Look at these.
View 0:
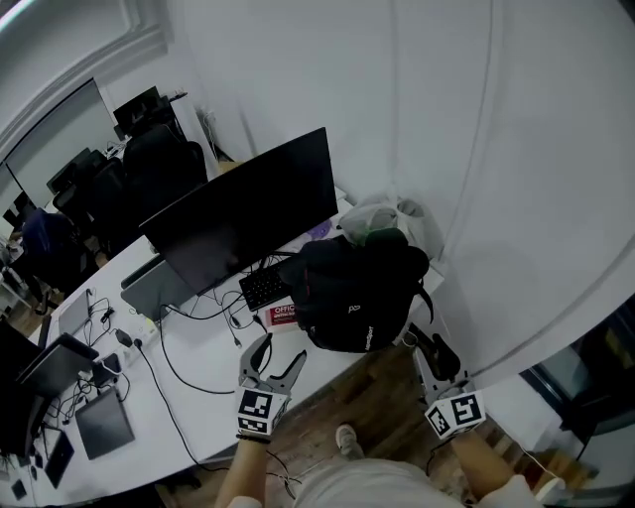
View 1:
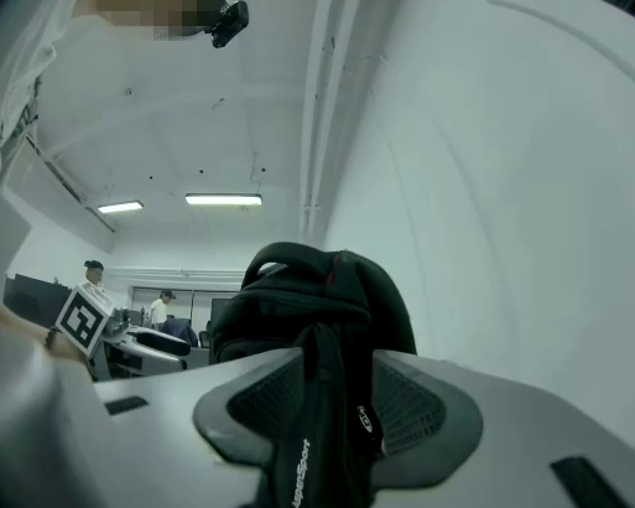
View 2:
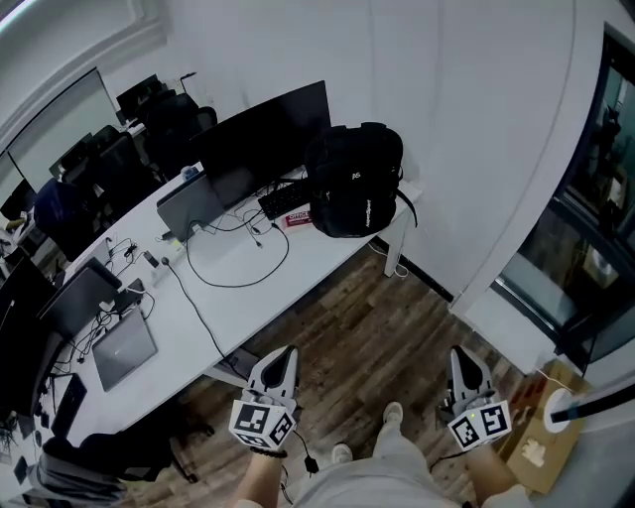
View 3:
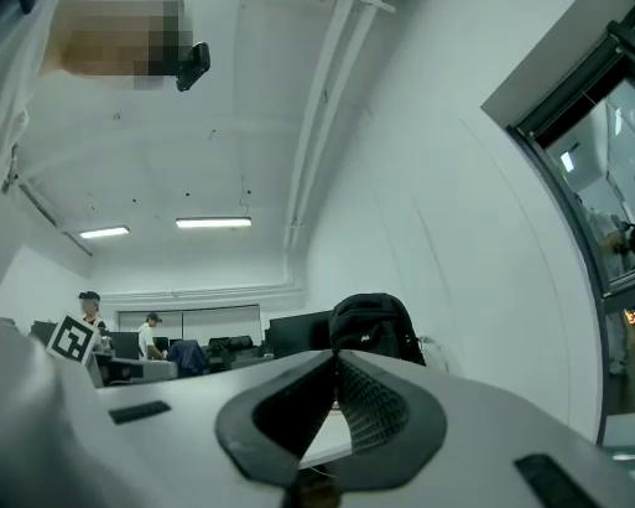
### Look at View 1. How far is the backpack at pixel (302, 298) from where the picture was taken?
About 0.19 metres from the camera.

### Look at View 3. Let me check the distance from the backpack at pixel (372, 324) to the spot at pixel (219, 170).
It's about 2.97 metres.

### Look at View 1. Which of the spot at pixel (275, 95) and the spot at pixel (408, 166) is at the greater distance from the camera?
The spot at pixel (275, 95) is the farther one.

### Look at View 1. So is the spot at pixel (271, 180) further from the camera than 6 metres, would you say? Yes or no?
no

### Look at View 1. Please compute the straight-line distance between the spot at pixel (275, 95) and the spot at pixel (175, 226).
About 3.51 metres, straight-line.

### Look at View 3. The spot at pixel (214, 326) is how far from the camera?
The depth is 3.49 metres.

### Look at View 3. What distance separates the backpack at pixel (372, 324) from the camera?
Around 0.59 metres.

